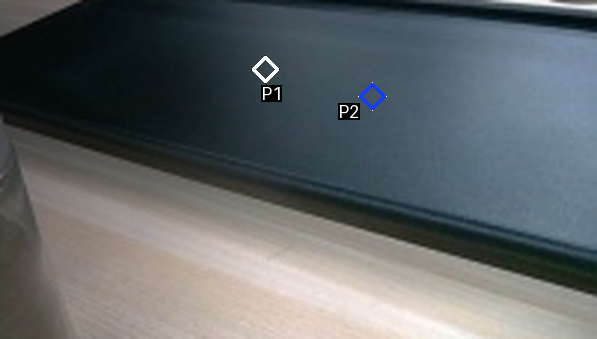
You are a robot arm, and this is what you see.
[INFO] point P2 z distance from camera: 30.7 centimetres.
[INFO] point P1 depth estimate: 34.1 centimetres.
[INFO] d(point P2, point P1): 6.5 centimetres.
